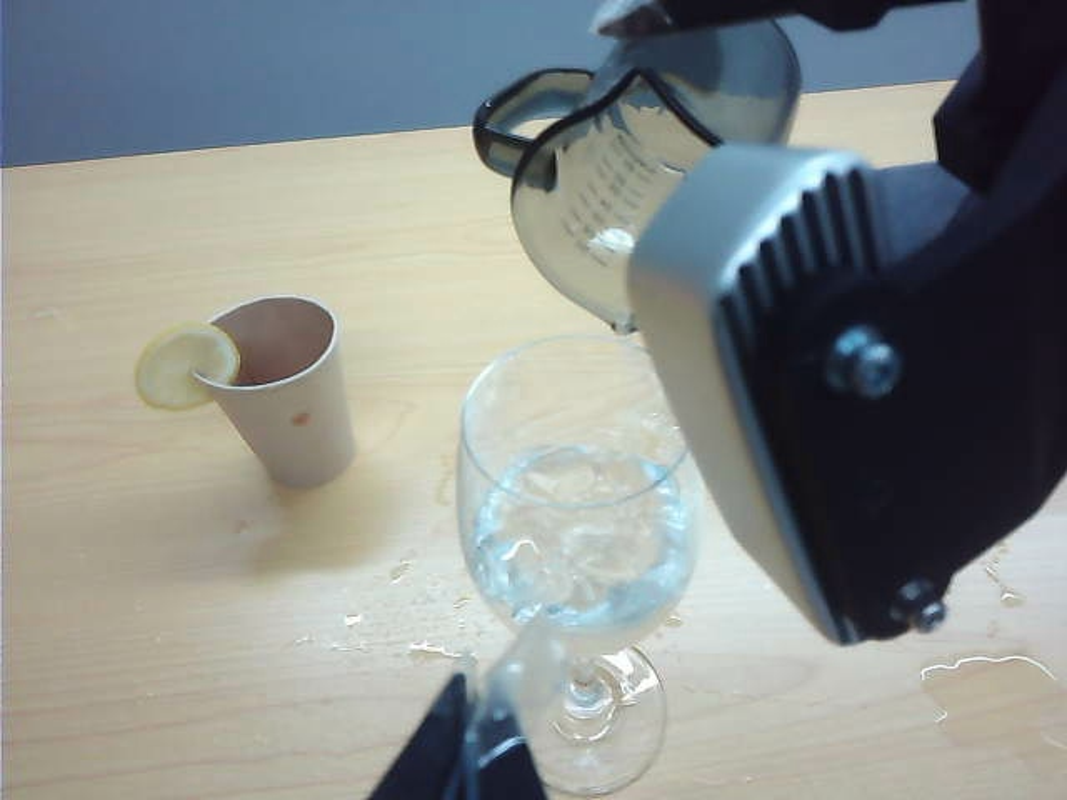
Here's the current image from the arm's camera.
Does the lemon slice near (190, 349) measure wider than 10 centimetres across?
No.
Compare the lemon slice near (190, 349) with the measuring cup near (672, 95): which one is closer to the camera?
The measuring cup.
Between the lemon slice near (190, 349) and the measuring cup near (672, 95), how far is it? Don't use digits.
Thirty centimetres.
